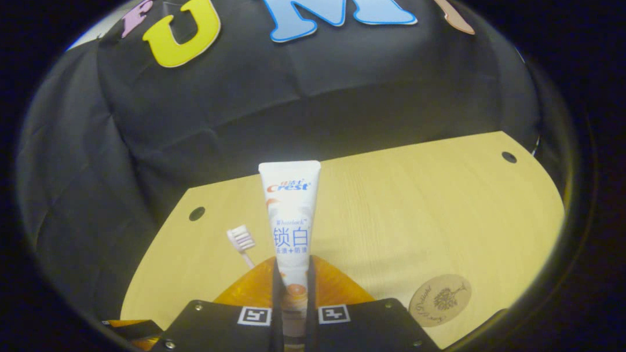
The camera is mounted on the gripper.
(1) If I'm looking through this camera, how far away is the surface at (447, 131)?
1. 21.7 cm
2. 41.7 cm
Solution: 2.
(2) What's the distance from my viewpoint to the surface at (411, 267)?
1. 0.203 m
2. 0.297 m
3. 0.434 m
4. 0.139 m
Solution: 1.
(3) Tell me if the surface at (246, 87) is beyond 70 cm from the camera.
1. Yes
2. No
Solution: 2.
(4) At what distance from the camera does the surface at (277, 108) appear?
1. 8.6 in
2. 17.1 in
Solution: 2.
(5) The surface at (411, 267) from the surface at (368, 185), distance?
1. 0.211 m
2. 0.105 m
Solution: 1.
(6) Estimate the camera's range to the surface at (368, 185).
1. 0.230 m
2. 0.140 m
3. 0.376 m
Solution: 3.
